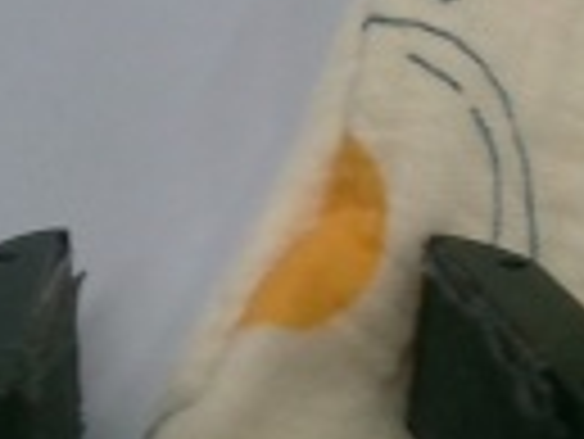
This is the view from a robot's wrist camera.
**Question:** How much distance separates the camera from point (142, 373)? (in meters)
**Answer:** 0.109 m.

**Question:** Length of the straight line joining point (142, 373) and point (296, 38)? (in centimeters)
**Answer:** 5.6 cm.

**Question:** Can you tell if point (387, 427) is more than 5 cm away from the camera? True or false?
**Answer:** True.

